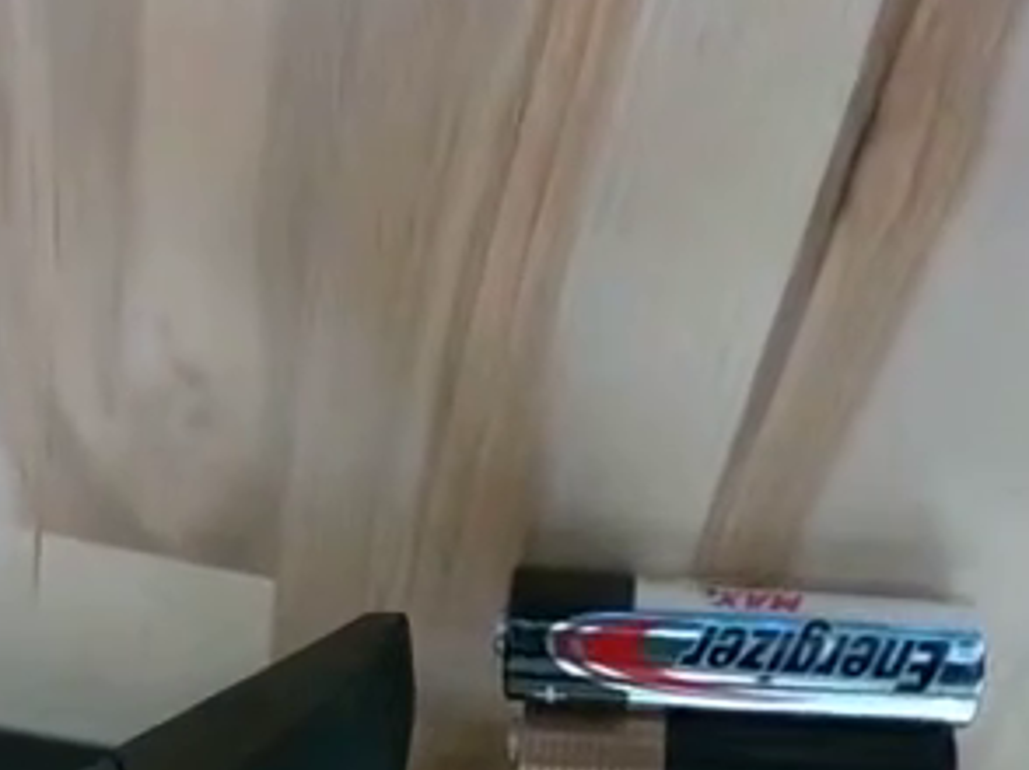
Operator: How wide should I open the fingers to get around the black-and-silver battery near [617, 638]? In cm, please.
Robot: About 1.1 centimetres.
Operator: How far does the black-and-silver battery near [617, 638] extend at its longest? In cm, please.
Robot: About 4.6 centimetres.
Operator: the depth at the black-and-copper battery near [694, 768]? In cm, please.
Robot: About 11.4 centimetres.
Operator: Estimate the distance from the camera to the black-and-silver battery near [617, 638]. In cm, please.
Robot: About 10.6 centimetres.
